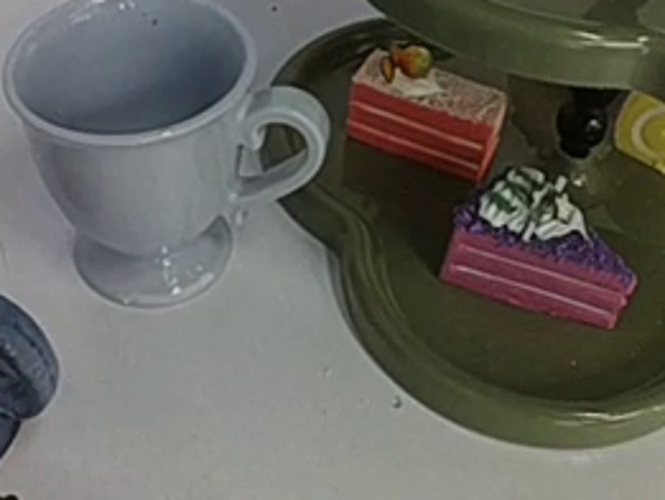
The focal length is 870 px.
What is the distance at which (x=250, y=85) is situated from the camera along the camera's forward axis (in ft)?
0.906

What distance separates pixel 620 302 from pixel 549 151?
3.79 inches

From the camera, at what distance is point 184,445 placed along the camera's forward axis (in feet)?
0.971

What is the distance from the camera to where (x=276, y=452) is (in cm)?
29.6

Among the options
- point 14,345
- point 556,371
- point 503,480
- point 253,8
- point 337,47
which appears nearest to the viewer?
point 14,345

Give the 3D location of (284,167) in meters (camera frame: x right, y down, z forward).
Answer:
(-0.017, -0.029, 0.308)

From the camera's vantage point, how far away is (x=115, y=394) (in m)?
0.308

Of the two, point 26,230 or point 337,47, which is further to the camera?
point 337,47

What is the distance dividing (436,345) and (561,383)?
0.048 meters

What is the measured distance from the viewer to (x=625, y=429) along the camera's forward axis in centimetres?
29.5

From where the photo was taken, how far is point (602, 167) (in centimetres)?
38.9

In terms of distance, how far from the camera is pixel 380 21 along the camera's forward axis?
432mm

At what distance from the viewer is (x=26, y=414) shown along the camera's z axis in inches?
10.25

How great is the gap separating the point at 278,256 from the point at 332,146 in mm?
64

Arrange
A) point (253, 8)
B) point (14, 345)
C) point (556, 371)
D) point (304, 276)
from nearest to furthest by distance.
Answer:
point (14, 345), point (556, 371), point (304, 276), point (253, 8)

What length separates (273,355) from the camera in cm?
32.3

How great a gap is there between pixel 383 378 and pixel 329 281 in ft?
0.160

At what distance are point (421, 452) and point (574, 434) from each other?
0.176 ft

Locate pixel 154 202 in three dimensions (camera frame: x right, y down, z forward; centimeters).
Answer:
(-5.9, -1.5, 28.5)

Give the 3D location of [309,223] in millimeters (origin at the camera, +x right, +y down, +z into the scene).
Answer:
(-9, -11, 360)

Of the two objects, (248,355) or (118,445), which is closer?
(118,445)

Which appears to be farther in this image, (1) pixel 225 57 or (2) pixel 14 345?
(1) pixel 225 57

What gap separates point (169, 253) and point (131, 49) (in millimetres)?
78
